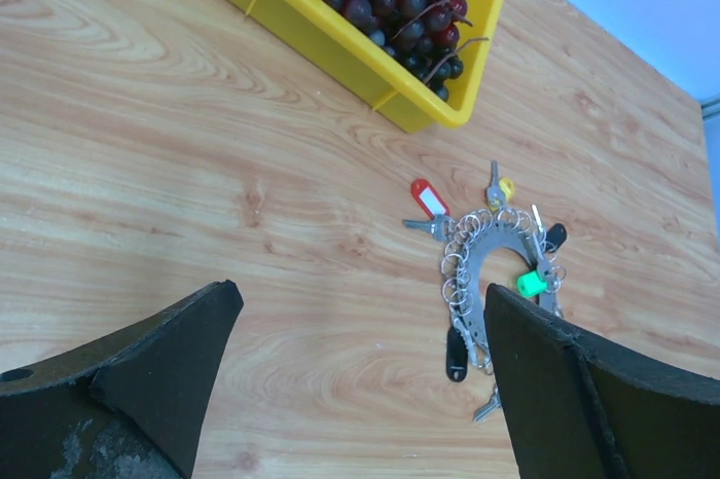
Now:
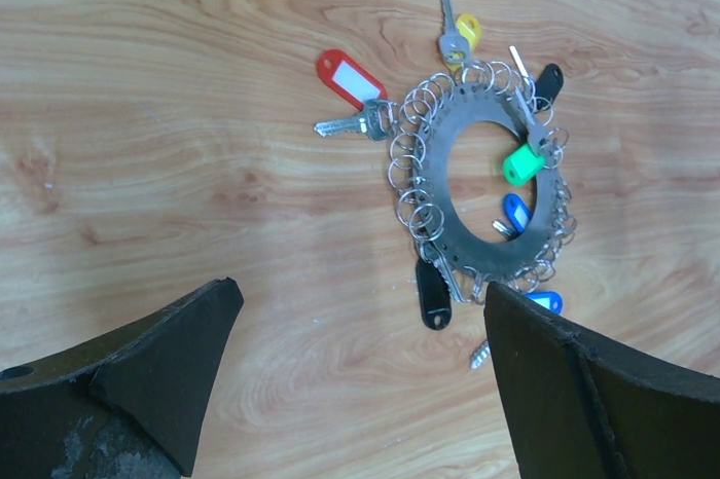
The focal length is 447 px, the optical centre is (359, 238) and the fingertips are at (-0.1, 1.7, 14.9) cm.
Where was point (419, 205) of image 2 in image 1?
[457, 290]
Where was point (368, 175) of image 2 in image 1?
[429, 261]
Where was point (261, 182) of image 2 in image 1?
[366, 245]
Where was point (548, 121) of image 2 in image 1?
[552, 260]
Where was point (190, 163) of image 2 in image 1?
[330, 222]
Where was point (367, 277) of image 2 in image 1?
[416, 327]
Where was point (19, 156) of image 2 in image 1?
[248, 192]
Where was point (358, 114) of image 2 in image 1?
[430, 221]
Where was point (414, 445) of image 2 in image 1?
[423, 464]
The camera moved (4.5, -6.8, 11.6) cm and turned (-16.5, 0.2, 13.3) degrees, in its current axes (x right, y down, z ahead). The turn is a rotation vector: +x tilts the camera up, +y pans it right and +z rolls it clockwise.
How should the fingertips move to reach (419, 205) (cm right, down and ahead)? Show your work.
In image 1: (457, 290)
Lens distortion: small
Corrected for the turn = (457, 290) rotated by (16.5, -0.2, -13.3) degrees = (451, 137)
Shift in y = 137 - 205 = -68 px
Pixels from centre = 137 - 238 = -101 px
Depth = (focal length * move down - pixels from centre * move ahead) / shift = (447 * (-6.8) - (-101) * 11.6) / (-68) = (-3039.6 - (-1171.6)) / (-68) = -1868 / (-68) = 27.5 cm
Right of the camera = (x - centre x) * depth / focal length = (419 - 359) * 27.5 / 447 = 3.7 cm
Down from the camera = (y - centre y) * depth / focal length = (205 - 238) * 27.5 / 447 = -2.0 cm
From the fingertips = (right, down, depth) - fingertips = (3.7, -2.0, 27.5) - (-0.1, 1.7, 14.9) = (3.8, -3.7, 12.6) cm
Between the fingers? no
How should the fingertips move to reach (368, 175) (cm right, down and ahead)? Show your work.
In image 1: (429, 261)
Lens distortion: small
Corrected for the turn = (429, 261) rotated by (16.5, -0.2, -13.3) degrees = (418, 114)
Shift in y = 114 - 175 = -61 px
Pixels from centre = 114 - 238 = -124 px
Depth = (focal length * move down - pixels from centre * move ahead) / shift = (447 * (-6.8) - (-124) * 11.6) / (-61) = (-3039.6 - (-1438.4)) / (-61) = -1601.2 / (-61) = 26.2 cm
Right of the camera = (x - centre x) * depth / focal length = (368 - 359) * 26.2 / 447 = 0.5 cm
Down from the camera = (y - centre y) * depth / focal length = (175 - 238) * 26.2 / 447 = -3.7 cm
From the fingertips = (right, down, depth) - fingertips = (0.5, -3.7, 26.2) - (-0.1, 1.7, 14.9) = (0.6, -5.4, 11.3) cm
Between the fingers? no
